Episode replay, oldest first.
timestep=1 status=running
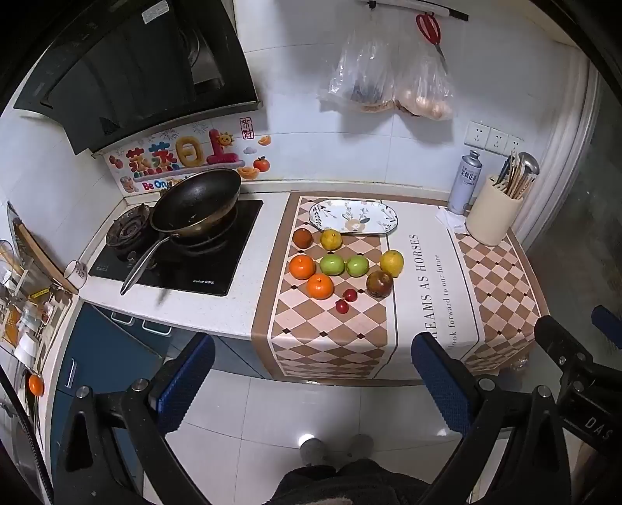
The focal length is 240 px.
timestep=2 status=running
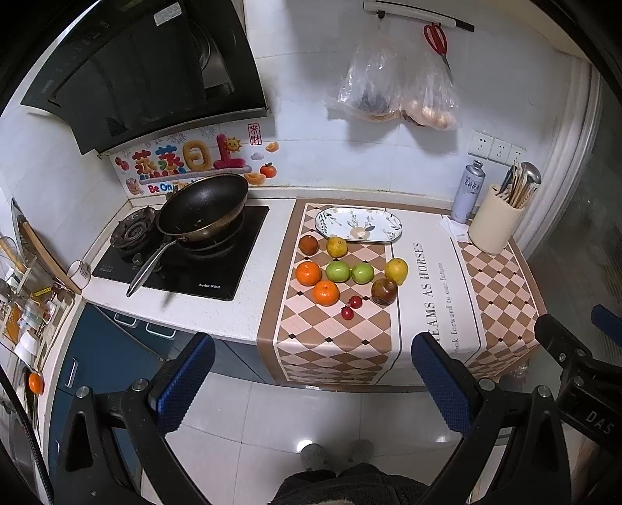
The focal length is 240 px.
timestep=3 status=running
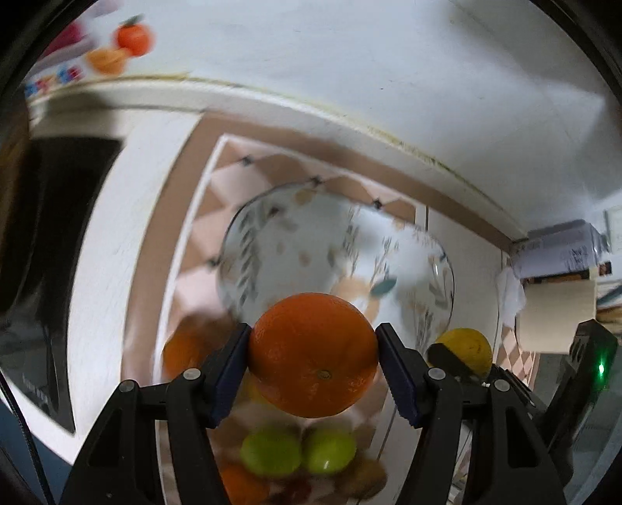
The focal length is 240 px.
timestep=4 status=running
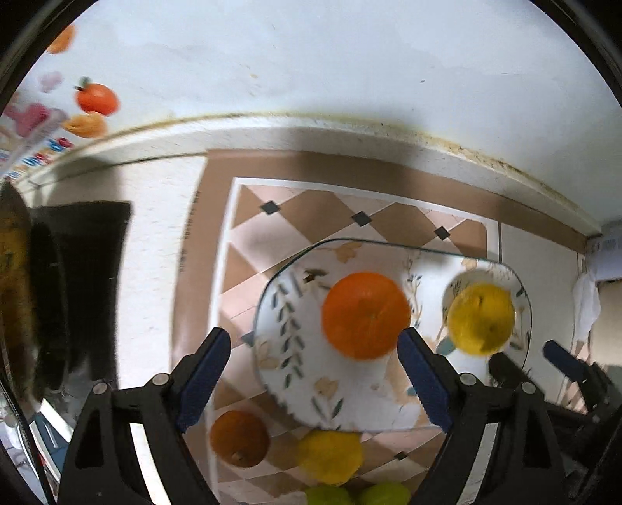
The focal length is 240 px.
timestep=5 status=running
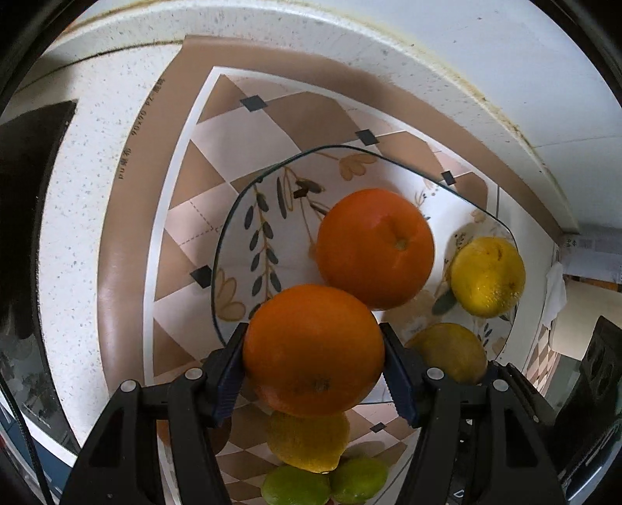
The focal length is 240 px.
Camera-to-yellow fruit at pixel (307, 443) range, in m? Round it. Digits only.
0.11
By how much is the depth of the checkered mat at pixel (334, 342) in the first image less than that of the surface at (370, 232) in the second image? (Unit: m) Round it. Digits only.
0.23
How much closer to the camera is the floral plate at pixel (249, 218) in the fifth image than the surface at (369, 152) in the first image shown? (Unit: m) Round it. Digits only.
0.61
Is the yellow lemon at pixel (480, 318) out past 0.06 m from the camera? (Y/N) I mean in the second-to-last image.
Y
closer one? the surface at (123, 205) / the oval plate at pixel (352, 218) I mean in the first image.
oval plate at pixel (352, 218)
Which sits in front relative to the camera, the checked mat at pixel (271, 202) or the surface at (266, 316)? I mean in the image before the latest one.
surface at (266, 316)
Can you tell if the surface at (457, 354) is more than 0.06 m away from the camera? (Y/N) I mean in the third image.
Y
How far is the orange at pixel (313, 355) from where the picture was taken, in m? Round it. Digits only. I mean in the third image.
0.09
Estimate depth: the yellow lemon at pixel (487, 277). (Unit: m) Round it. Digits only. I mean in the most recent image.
0.13
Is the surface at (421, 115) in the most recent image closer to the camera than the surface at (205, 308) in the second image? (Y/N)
Y
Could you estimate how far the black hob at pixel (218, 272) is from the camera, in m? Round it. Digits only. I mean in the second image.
0.66
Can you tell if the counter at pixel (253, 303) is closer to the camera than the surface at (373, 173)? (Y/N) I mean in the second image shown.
Y
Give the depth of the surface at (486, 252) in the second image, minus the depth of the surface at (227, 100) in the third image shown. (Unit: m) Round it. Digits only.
0.45
